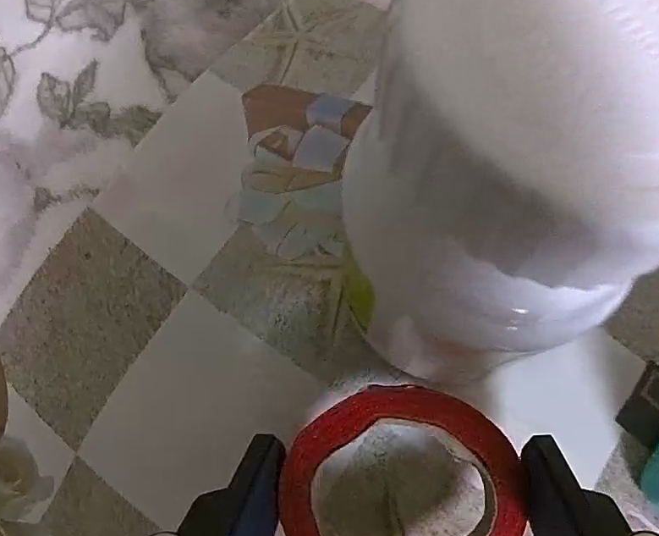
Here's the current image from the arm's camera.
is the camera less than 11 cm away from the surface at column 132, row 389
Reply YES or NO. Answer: NO
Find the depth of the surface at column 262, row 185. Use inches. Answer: 6.3 in
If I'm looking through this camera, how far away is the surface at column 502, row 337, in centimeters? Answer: 7.8 cm
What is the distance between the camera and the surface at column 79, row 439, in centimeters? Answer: 13.7 cm
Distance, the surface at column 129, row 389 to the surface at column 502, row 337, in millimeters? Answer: 110 mm
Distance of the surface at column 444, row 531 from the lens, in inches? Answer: 5.0 in
